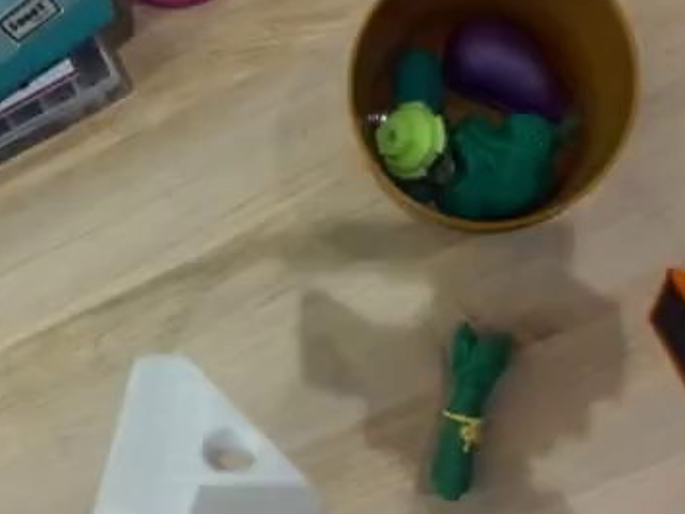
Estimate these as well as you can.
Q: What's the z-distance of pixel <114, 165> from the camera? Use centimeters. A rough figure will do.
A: The depth is 49 cm.
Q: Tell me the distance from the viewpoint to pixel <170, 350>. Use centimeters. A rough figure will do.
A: About 46 cm from the camera.
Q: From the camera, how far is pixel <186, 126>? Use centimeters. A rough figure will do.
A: Estimated at 49 cm.
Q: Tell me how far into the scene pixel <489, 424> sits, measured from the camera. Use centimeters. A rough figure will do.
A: Approximately 43 cm.
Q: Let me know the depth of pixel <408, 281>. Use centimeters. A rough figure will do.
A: 45 cm.
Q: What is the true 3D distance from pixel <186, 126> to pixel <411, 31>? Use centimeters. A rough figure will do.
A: 17 cm
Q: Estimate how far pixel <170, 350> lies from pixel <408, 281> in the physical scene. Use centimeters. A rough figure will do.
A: Roughly 16 cm.
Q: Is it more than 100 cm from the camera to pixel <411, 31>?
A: nope
